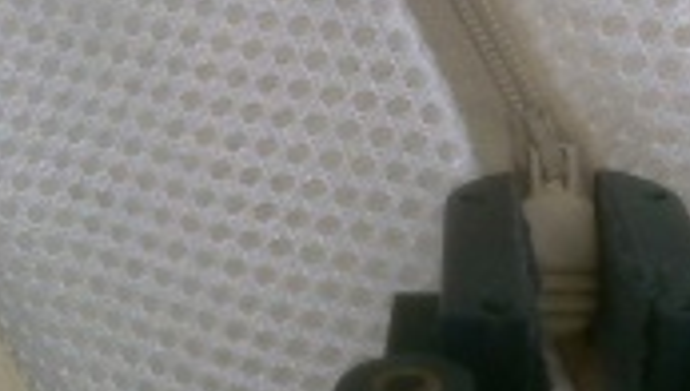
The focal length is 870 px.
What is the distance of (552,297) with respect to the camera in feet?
0.32

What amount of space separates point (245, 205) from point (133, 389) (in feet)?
0.08

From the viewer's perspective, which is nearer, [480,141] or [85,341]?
[480,141]

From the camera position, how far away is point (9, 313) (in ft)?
0.43

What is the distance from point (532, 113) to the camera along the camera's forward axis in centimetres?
10.6

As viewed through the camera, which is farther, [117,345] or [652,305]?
[117,345]

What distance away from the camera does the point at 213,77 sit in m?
0.12

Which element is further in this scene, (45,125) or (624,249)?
(45,125)

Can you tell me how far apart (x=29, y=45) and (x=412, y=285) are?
7.2 centimetres

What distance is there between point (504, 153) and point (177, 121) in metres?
0.04

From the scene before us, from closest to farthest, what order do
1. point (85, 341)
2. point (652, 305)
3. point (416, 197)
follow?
point (652, 305)
point (416, 197)
point (85, 341)

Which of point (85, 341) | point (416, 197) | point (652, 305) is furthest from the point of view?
point (85, 341)

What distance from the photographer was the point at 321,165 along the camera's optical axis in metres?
0.10

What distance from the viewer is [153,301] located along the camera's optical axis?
11.4cm

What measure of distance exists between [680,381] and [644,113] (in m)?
0.05

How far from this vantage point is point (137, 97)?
124 millimetres

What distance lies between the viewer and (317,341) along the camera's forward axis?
0.10 metres

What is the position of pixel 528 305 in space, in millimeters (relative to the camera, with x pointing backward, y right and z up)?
(-77, 17, -10)

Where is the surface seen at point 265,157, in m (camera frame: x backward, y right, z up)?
(-0.099, -0.008, 0.004)

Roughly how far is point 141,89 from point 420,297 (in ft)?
0.18

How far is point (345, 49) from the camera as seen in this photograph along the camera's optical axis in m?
0.10

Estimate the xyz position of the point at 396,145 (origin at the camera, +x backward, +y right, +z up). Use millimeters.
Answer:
(-97, 6, 6)
